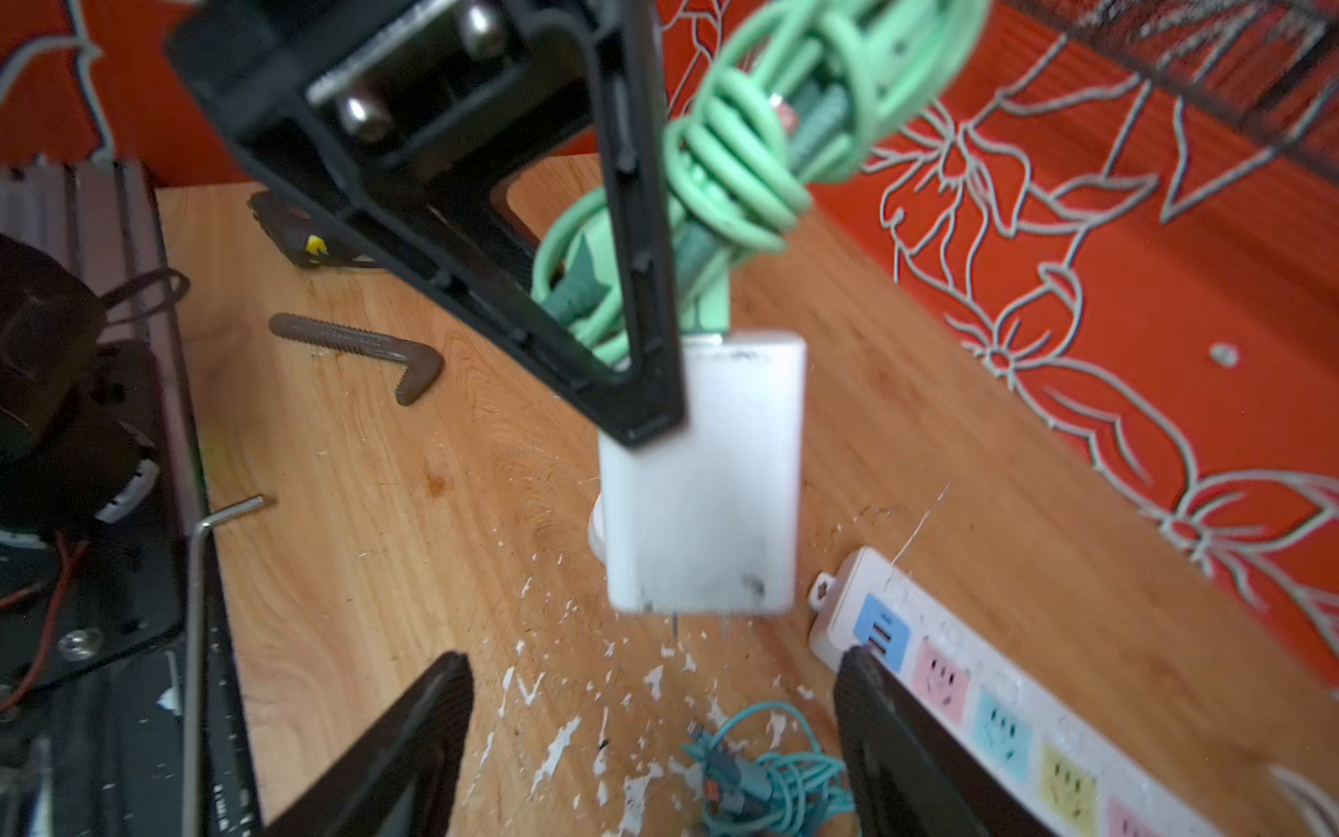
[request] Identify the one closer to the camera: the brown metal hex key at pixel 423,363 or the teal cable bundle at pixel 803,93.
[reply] The teal cable bundle.
